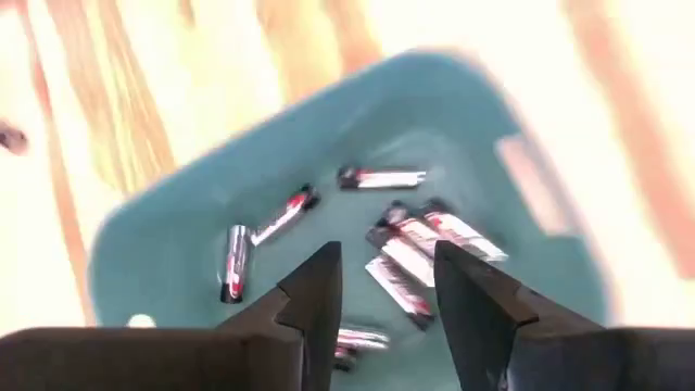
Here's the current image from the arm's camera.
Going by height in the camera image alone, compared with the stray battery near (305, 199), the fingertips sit lower.
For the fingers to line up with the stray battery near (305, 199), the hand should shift 3.9 cm to the left.
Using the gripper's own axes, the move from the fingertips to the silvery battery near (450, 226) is 4.4 cm to the right, 2.7 cm down and 8.3 cm forward.
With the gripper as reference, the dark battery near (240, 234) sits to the left.
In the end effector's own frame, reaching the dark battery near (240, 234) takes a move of 8.0 cm to the left, 4.2 cm down and 10.3 cm forward.
